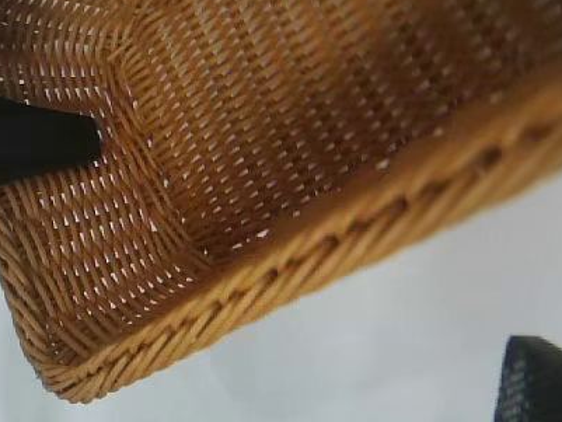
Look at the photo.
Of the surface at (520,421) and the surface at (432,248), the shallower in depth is the surface at (520,421).
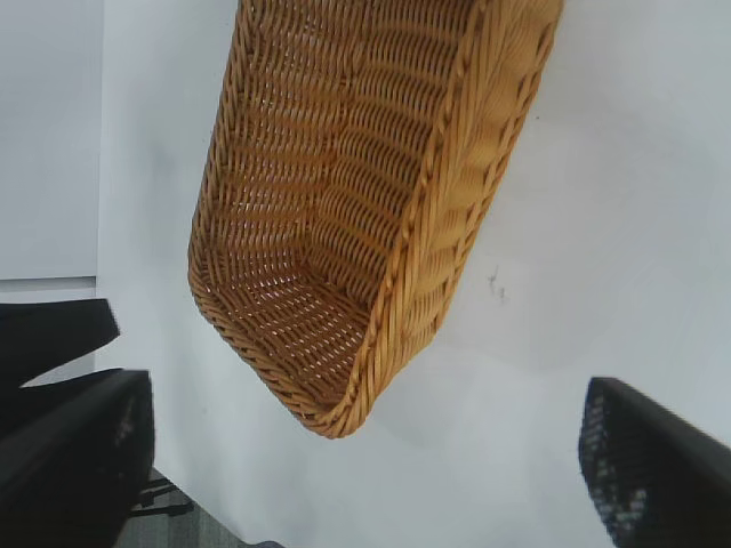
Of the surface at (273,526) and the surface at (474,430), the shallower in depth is the surface at (474,430).
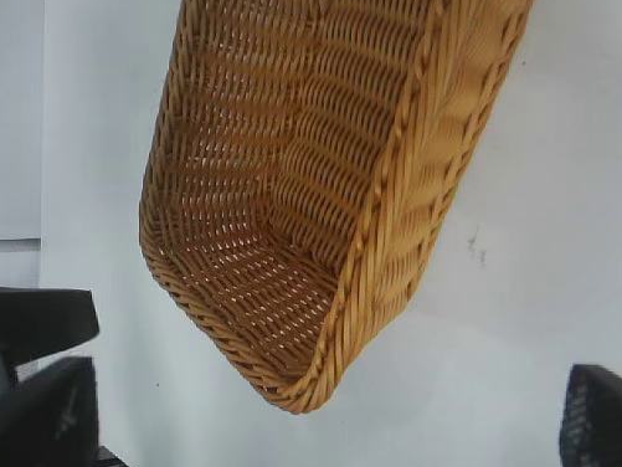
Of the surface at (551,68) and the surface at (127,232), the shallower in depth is the surface at (551,68).
